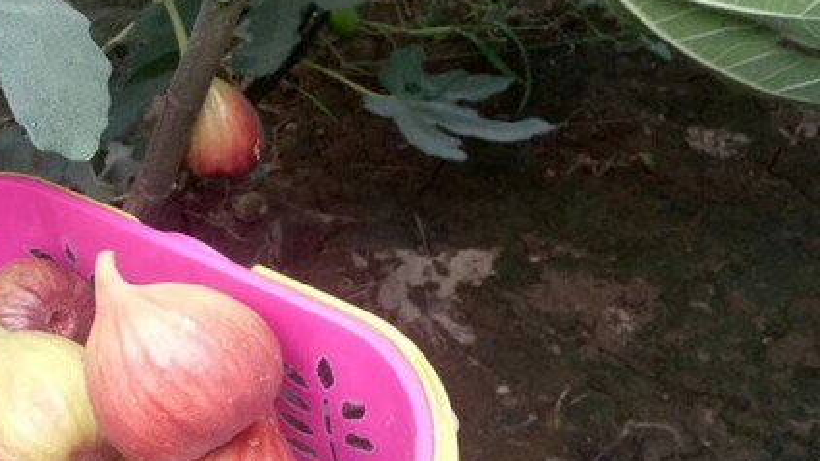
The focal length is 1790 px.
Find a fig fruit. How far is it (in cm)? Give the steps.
Pixel: (176, 367)
Endpoints: (95, 317), (255, 417)
Apparent size = √((255 - 95)² + (417 - 317)²) = 189 px
Physical size ≈ 6.1 cm
Distance = focal length × physical size / apparent size = 1790 × 6.1 / 189 = 57.8 cm
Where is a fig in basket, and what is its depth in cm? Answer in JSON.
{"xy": [31, 406], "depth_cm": 59.4}
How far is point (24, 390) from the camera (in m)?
0.593
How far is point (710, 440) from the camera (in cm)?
84.7
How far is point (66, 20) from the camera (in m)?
0.576
